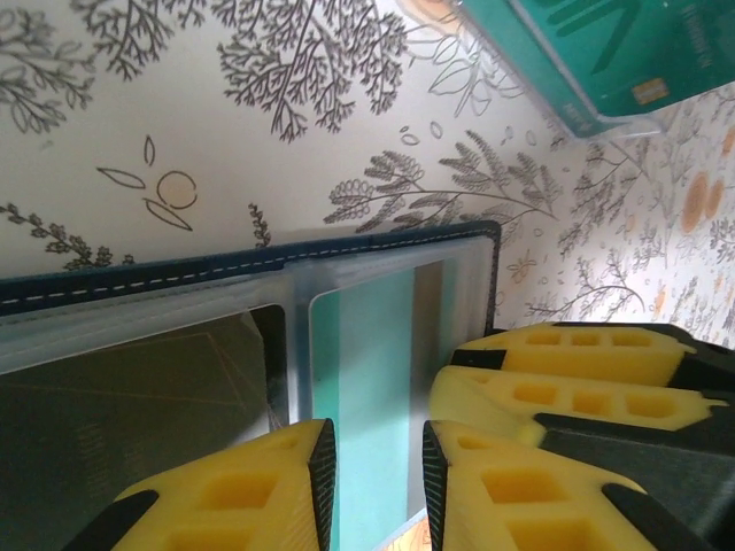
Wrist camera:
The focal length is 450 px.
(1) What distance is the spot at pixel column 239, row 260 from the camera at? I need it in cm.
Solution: The spot at pixel column 239, row 260 sits about 9.6 centimetres away.
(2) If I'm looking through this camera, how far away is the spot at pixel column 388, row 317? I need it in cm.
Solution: Looks like 11.6 centimetres.
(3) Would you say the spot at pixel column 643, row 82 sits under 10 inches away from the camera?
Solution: Yes
